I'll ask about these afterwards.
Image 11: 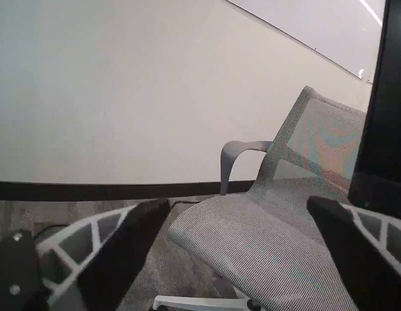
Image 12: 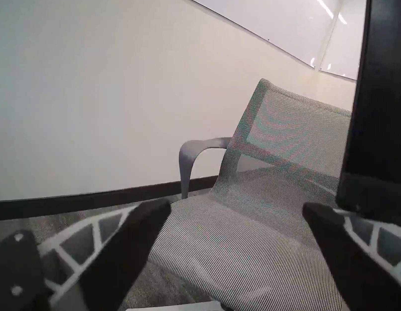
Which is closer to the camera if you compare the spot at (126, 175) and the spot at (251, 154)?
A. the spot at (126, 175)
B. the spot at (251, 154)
B

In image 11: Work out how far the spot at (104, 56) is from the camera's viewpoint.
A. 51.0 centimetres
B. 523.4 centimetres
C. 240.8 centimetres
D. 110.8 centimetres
D

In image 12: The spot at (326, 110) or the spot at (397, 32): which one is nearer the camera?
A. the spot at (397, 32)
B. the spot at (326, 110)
A

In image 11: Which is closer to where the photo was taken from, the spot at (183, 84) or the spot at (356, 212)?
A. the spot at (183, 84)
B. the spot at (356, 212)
B

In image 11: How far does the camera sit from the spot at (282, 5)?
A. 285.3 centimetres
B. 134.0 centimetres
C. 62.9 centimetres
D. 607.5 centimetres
B

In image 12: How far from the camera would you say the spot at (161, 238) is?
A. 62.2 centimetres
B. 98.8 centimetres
A

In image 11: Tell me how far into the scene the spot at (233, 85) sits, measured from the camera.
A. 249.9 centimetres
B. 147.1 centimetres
B

